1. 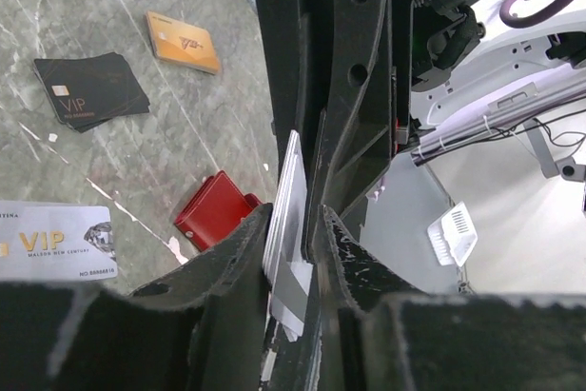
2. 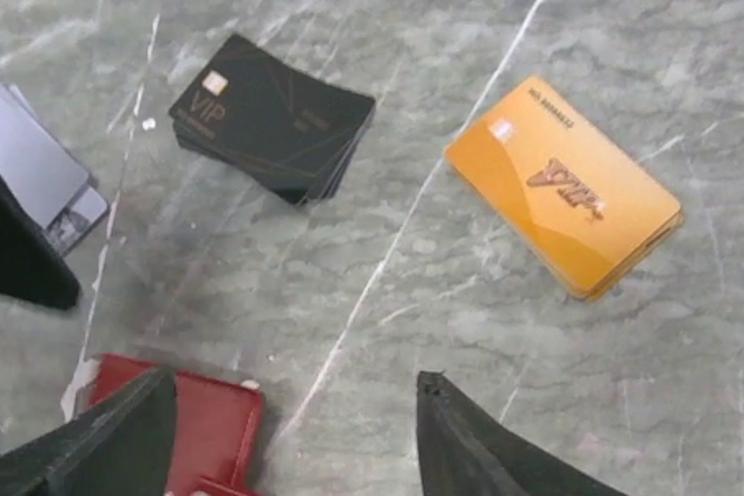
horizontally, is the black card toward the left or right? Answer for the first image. Left
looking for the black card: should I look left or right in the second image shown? Left
